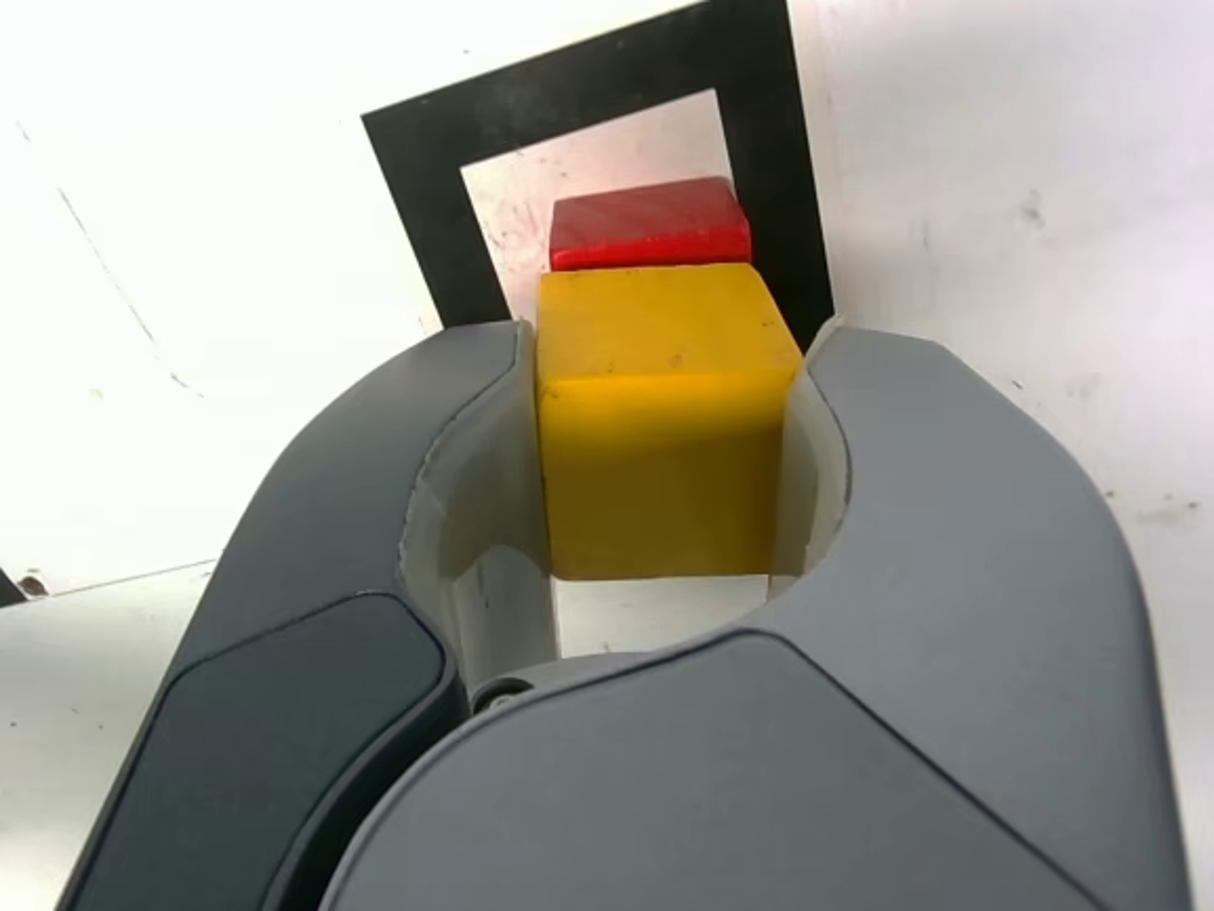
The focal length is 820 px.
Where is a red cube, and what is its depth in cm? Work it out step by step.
Position in the image: (651, 224)
Edges: (552, 228), (745, 218)
Span in pixels = √((745 − 552)² + (228 − 218)²) = 193 px
Real span ≈ 3.9 cm
Distance from the camera = focal length × real span / span in pixels = 820 × 3.9 / 193 = 16.6 cm
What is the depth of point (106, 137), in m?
0.196
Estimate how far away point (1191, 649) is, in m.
0.257
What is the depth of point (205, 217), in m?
0.204
